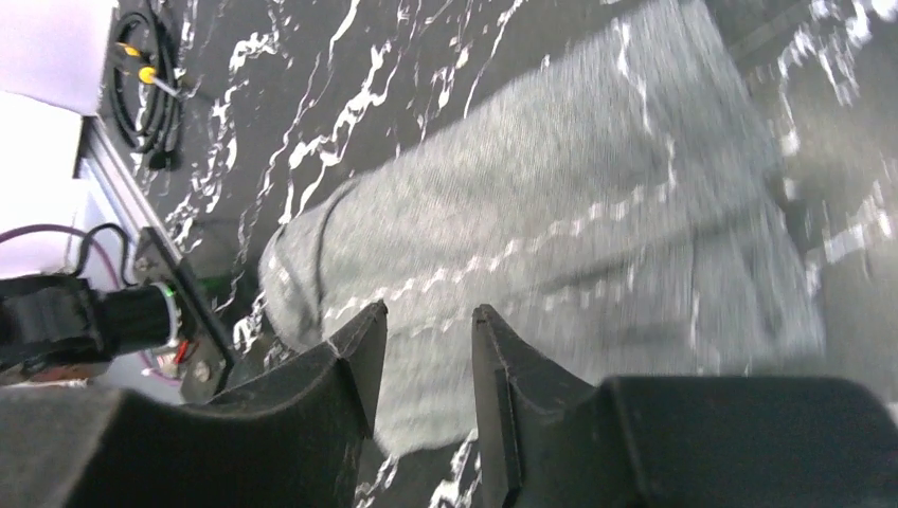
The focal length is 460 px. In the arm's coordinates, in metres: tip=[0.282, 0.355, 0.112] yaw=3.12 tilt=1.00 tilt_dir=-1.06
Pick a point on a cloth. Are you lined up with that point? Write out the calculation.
Cloth: pixel (578, 211)
Spot straight below the gripper: (537, 287)
Error right in the image ≈ 0.019 m
Error up in the image ≈ 0.034 m
Image right, in the arm's axes = (cos(yaw), sin(yaw)) = (cos(3.12), sin(3.12)) = (-1.000, 0.022)
Image up, in the arm's axes = (-sin(yaw), cos(yaw)) = (-0.022, -1.000)
Move = error right × image right + error up × image up = 0.019 × (-1.000, 0.022) + 0.034 × (-0.022, -1.000) = (-0.020, -0.034) m
Goal = tip + move = (0.282, 0.355) + (-0.020, -0.034) = (0.262, 0.321) m
Length of the move = √((-0.020)² + (-0.034)²) = 0.039 m
Lined up (within 0.02 m)? 0.039 ≥ 0.02, so no
